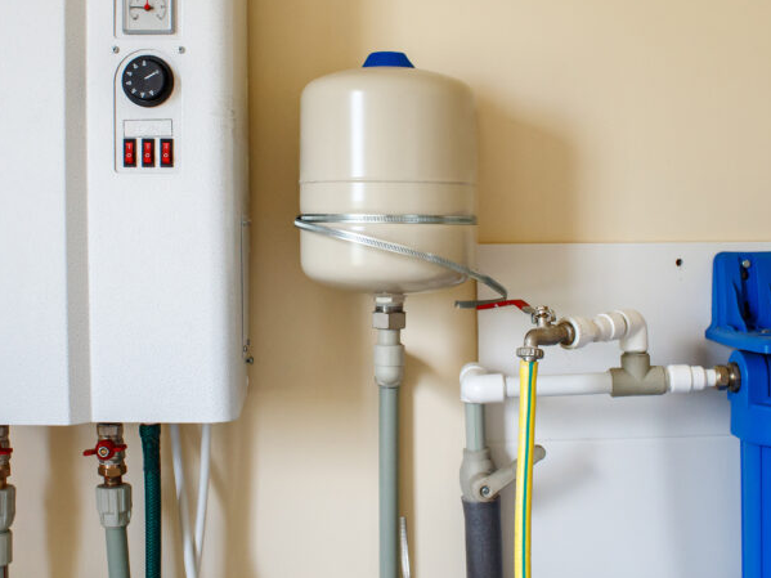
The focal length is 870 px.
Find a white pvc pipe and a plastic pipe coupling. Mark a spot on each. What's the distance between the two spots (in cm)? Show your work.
White pvc pipe: at (545, 385), depth ≈ 96.5 cm
Plastic pipe coupling: at (388, 340), depth ≈ 98.1 cm
Gap across the image ≈ 18.0 cm
Depth gap = 98.1 − 96.5 = 1.6 cm
Straight-line distance = √(gap across the image² + depth gap²) = √(18.0² + 1.6²) = 18.1 cm
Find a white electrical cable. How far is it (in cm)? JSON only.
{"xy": [187, 550], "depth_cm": 100.1}
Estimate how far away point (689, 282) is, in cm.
108.1
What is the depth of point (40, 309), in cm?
87.2
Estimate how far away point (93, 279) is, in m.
0.89
